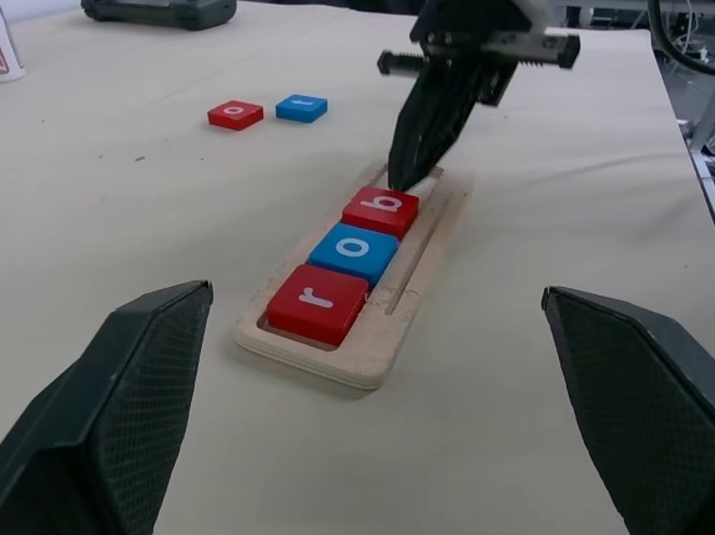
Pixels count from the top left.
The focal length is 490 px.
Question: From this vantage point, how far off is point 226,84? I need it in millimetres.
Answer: 451

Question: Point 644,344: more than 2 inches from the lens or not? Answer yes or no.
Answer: Yes

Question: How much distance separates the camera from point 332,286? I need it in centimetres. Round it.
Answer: 20

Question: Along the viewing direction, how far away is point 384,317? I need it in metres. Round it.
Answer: 0.19

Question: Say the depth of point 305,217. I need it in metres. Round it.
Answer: 0.27

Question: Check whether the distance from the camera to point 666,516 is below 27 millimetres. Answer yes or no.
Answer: No

